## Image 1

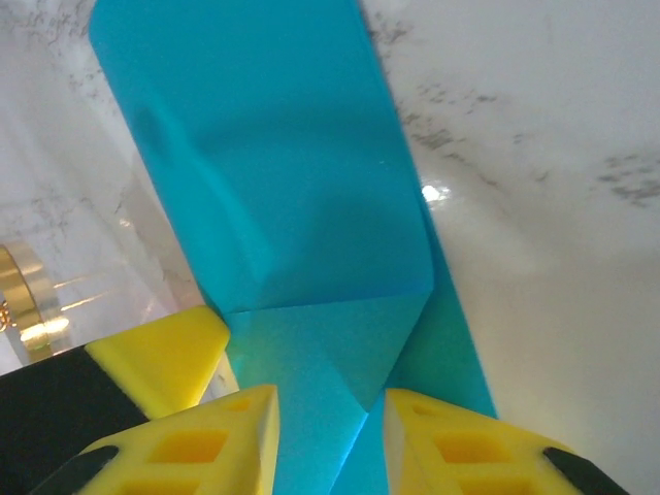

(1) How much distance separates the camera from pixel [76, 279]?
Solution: 0.265m.
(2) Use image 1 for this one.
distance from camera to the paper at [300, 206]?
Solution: 0.096m.
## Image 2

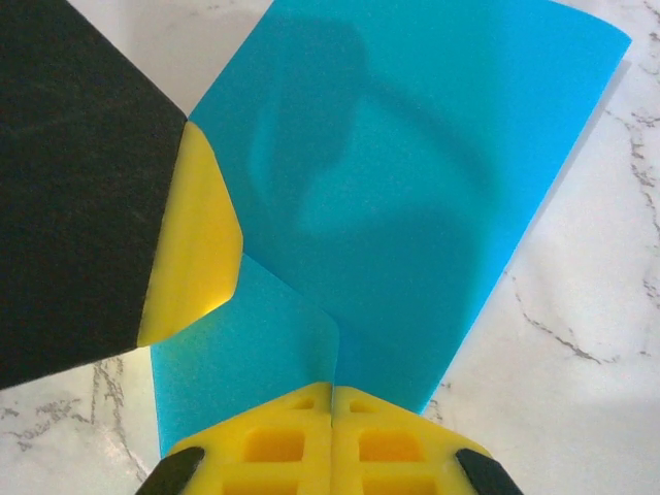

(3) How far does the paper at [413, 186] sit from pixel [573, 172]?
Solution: 0.041m.
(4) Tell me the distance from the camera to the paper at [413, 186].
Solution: 0.104m.
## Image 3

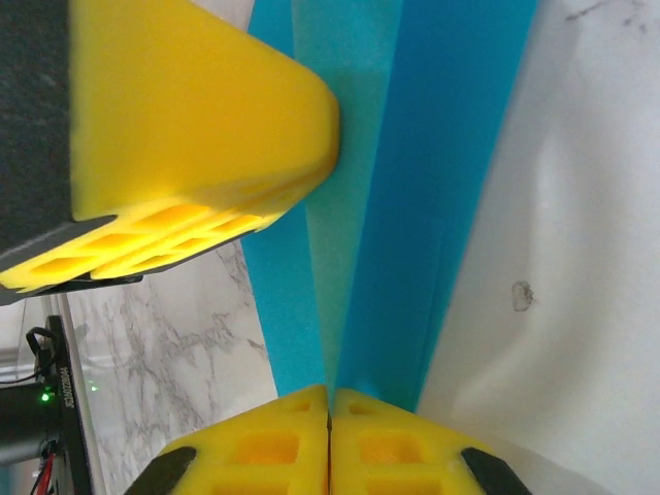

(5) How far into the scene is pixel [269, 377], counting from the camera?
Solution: 0.127m.
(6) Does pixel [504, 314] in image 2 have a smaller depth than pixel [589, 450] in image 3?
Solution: No.
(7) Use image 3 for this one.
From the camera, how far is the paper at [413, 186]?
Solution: 0.076m.
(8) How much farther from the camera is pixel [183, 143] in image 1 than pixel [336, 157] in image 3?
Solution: 0.048m.
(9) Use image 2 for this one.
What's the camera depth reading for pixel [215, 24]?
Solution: 0.128m.
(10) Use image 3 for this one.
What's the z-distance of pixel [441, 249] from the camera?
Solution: 0.079m.
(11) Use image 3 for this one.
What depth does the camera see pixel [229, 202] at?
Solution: 0.065m.
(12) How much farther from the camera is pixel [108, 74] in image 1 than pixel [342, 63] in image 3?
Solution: 0.063m.
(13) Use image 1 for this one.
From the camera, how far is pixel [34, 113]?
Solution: 0.217m.
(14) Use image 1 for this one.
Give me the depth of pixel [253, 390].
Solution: 0.086m.
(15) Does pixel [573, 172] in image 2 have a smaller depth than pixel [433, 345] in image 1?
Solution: No.
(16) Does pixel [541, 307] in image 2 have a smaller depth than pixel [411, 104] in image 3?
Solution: No.
